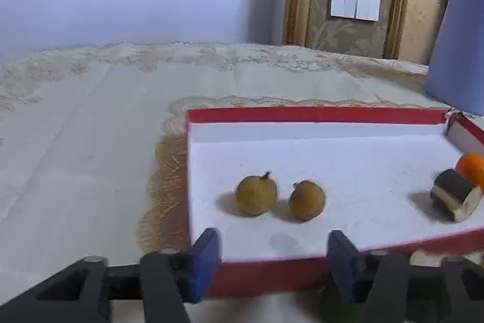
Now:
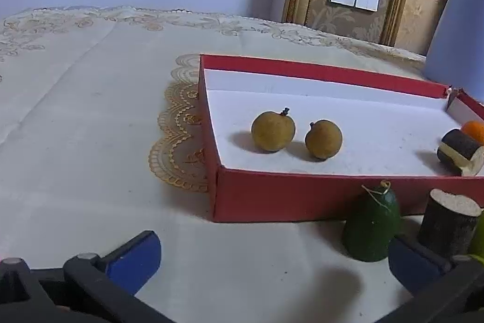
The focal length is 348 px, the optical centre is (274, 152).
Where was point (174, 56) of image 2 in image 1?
[167, 102]
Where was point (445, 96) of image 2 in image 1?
[444, 121]
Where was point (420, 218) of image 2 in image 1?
hidden
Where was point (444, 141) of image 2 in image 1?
[436, 183]
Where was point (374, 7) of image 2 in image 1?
[375, 17]
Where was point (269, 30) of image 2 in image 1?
[266, 59]
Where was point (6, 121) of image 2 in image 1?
[7, 192]
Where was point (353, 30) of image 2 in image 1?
[356, 42]
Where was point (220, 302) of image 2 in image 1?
out of view
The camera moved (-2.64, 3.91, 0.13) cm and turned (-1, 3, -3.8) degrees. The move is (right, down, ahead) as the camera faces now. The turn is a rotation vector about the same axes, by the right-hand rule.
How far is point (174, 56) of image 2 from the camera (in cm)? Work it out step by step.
In image 1: (167, 102)
Lens distortion: too large to triangulate
Depth ≈ 39.9 cm
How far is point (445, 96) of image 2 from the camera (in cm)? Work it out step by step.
In image 1: (444, 121)
Lens distortion: too large to triangulate
Depth ≈ 39.4 cm
